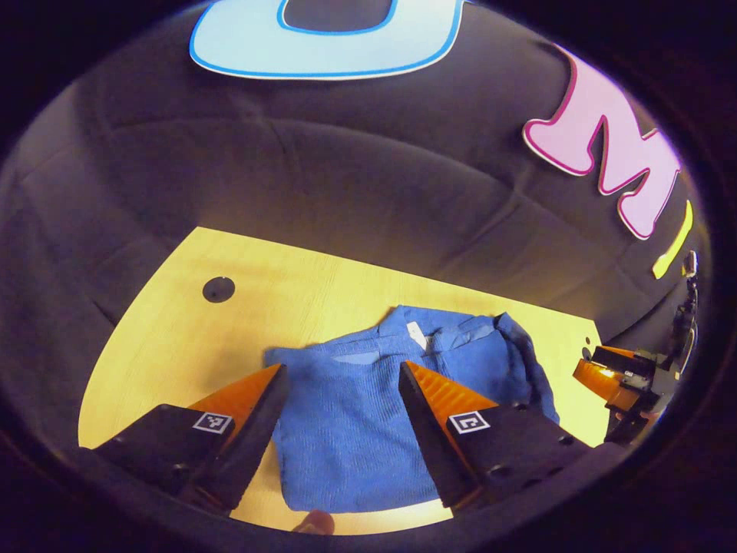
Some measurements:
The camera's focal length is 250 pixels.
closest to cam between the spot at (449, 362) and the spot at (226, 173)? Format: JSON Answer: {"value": "spot at (226, 173)"}
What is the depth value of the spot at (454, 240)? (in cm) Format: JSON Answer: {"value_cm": 35.2}
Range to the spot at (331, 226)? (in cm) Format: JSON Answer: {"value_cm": 36.3}
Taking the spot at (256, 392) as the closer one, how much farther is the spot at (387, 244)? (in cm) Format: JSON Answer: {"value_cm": 28.7}
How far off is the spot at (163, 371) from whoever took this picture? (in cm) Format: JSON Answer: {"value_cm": 24.7}
